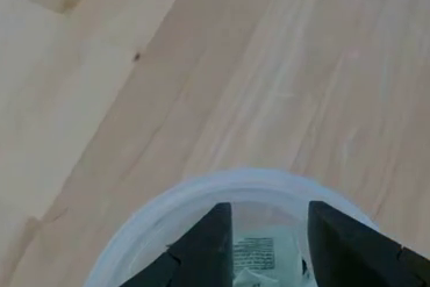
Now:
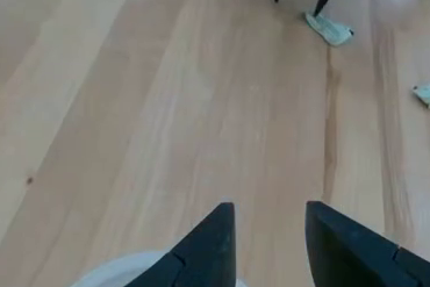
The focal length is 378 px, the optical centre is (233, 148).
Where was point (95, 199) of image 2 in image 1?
[207, 90]
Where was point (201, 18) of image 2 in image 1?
out of view
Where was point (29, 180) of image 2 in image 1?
[137, 56]
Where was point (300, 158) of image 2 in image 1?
out of view
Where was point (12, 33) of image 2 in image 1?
out of view
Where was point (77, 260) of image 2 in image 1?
[178, 158]
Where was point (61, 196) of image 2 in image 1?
[169, 81]
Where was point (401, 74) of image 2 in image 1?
out of view
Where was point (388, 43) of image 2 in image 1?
out of view
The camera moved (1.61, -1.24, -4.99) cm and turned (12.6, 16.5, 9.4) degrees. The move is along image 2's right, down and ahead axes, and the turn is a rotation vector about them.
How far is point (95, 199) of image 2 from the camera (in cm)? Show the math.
Match in image 1: (207, 90)
Lens distortion: small
With the camera's turn undone = (207, 90) rotated by (-12.6, -16.5, -9.4) degrees = (90, 187)
Shift in y = 187 - 199 = -12 px
Pixels from centre = 187 - 148 = 39 px
Depth = (focal length * move down - pixels from centre * move ahead) / shift = (378 * (-1.24) - 39 * (-4.99)) / (-12) = (-468.72 - (-194.61)) / (-12) = -274.11 / (-12) = 22.8 cm
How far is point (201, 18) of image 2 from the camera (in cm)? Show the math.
Match in image 1: out of view, so can't triangulate
Depth ≈ 33.3 cm
